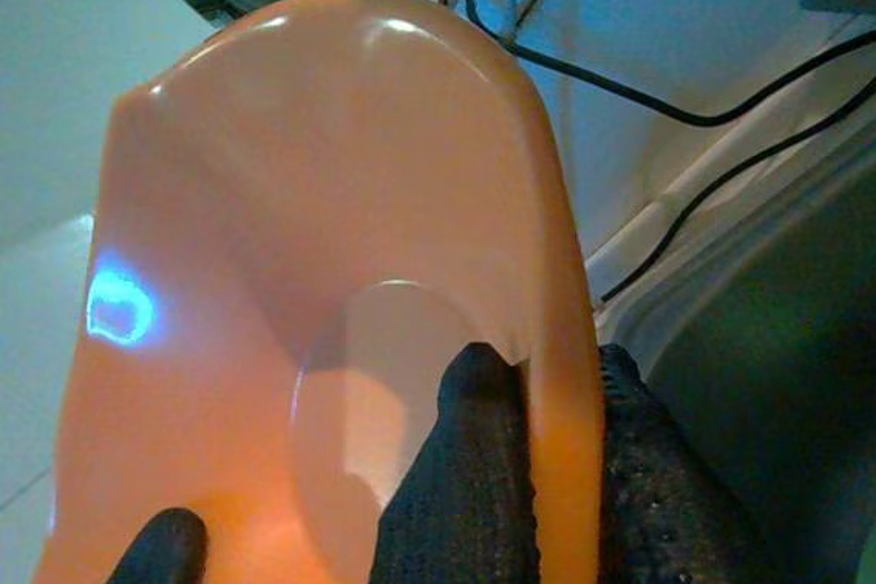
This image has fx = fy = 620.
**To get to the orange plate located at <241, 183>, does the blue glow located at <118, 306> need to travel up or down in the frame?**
up

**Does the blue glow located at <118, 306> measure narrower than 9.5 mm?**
No.

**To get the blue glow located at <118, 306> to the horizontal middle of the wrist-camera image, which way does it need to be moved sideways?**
right

